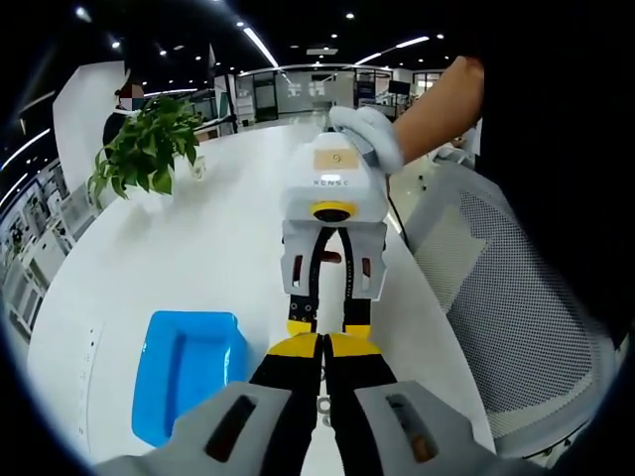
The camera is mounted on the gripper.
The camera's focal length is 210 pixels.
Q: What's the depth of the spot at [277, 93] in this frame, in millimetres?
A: 4731 mm
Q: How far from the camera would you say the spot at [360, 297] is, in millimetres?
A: 164 mm
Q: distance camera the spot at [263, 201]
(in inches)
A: 19.1 in
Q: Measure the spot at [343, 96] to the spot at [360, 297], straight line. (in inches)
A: 248.7 in
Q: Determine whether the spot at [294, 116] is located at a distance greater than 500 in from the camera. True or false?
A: false
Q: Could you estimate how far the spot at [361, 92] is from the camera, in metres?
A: 4.850 m
